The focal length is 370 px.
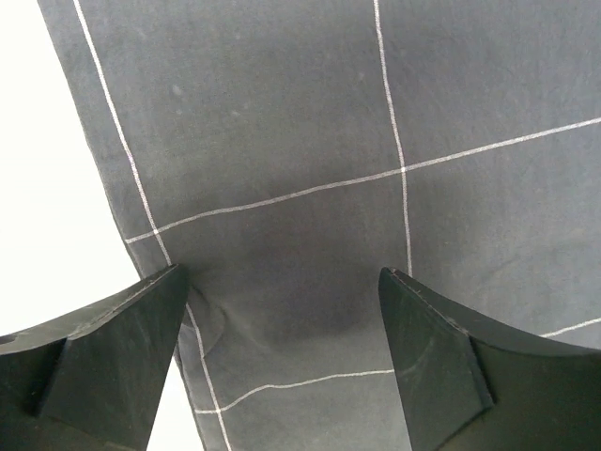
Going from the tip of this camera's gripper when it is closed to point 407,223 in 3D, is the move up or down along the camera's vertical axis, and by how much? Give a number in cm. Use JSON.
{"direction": "up", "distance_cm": 2.0}

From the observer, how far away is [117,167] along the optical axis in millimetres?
132

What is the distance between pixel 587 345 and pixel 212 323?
0.576 feet

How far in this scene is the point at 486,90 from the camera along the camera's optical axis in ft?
0.43

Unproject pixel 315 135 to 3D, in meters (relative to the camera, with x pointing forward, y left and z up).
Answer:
(0.131, -0.007, 0.034)

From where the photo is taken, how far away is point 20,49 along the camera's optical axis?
11.8 cm

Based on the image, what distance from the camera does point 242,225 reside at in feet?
0.46

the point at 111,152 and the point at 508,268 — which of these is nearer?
the point at 111,152

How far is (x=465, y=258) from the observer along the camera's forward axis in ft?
0.50

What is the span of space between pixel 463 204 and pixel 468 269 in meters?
0.03

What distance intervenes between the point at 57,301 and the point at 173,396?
0.07 m

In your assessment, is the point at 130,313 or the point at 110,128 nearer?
the point at 130,313

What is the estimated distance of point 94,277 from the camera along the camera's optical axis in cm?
14.7

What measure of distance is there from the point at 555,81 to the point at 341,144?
82 millimetres

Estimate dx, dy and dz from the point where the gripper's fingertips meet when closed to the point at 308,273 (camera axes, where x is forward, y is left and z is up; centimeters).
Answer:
(-0.1, -1.0, 0.0)

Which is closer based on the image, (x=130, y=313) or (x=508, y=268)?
(x=130, y=313)

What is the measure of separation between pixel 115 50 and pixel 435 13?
0.11 meters

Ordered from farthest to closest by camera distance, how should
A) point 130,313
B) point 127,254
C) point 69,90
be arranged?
point 127,254 → point 69,90 → point 130,313

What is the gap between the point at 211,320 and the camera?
0.15 metres

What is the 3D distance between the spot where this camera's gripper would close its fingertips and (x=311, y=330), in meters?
0.03

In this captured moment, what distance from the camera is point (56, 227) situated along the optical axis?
0.455ft

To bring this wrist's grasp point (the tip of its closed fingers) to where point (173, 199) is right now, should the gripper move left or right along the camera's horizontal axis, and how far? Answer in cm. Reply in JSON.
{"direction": "left", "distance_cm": 4.0}

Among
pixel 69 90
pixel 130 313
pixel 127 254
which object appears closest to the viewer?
pixel 130 313

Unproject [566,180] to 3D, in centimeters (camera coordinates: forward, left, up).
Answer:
(14.5, -10.8, 2.0)

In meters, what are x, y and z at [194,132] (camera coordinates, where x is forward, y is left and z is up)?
(0.129, 0.036, 0.035)

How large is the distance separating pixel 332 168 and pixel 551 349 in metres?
0.09

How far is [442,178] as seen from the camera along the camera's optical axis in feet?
0.46
